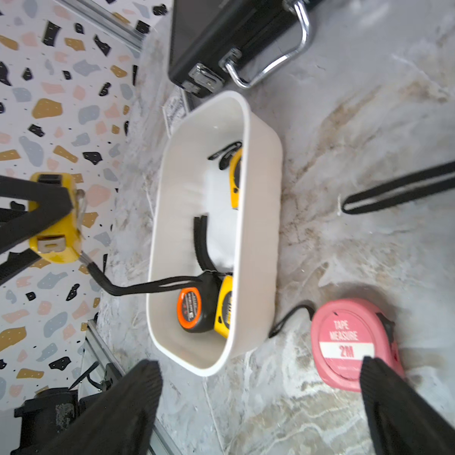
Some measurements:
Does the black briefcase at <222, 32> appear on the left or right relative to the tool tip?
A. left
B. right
A

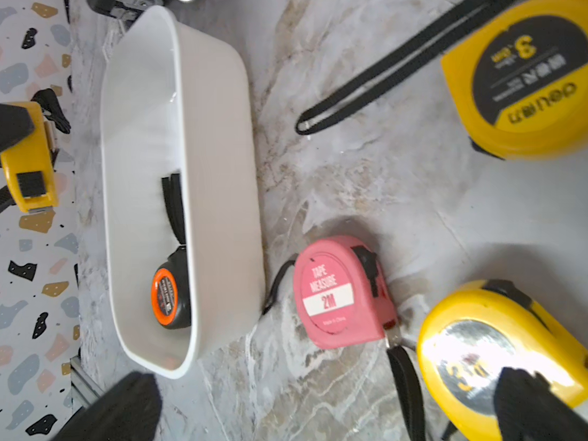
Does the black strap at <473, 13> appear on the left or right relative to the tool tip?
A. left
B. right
B

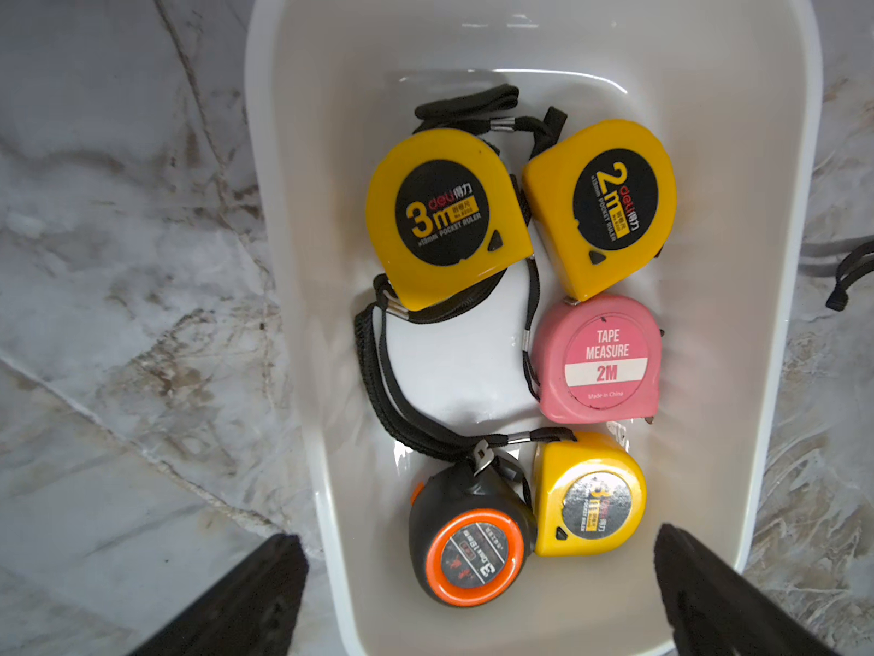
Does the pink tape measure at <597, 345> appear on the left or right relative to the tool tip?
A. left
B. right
B

